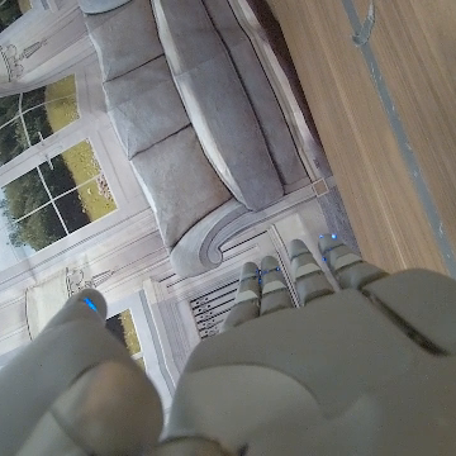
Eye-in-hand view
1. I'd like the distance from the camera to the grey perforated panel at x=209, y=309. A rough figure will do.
Approximately 528mm.
